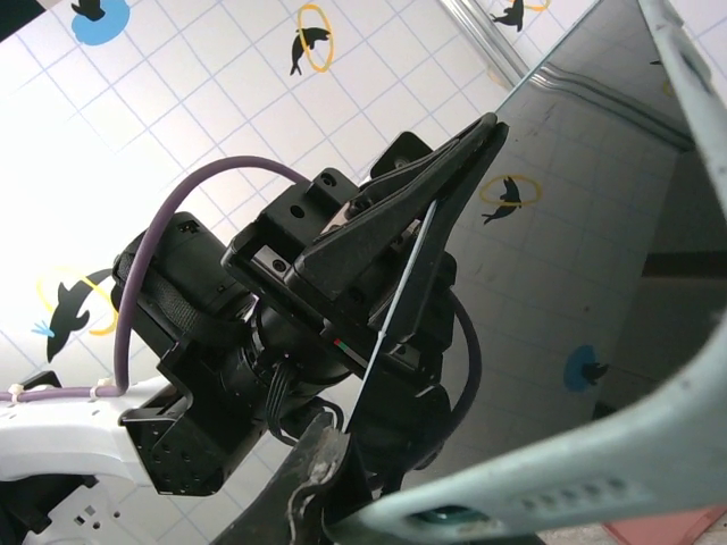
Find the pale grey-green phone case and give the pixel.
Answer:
(636, 443)

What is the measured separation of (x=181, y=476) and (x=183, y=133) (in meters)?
0.59

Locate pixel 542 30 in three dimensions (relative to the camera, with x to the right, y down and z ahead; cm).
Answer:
(26.8, -37.3, 67.5)

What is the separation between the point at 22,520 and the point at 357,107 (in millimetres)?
669

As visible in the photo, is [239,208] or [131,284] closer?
[131,284]

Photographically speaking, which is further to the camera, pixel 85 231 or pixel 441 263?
pixel 85 231

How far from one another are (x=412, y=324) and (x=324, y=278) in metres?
0.04

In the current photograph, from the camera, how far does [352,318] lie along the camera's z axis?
16.3 cm

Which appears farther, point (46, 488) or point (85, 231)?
point (85, 231)

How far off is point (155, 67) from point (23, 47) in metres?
0.19

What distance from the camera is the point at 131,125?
69.7 cm

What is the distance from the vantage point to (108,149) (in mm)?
693

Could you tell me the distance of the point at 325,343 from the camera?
0.18m

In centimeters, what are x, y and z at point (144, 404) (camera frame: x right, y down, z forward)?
(-14.1, 8.4, 28.0)

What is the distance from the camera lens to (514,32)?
722 millimetres

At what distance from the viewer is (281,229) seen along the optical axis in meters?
0.18

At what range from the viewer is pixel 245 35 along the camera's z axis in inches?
28.39

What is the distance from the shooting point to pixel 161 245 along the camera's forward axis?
22.3cm
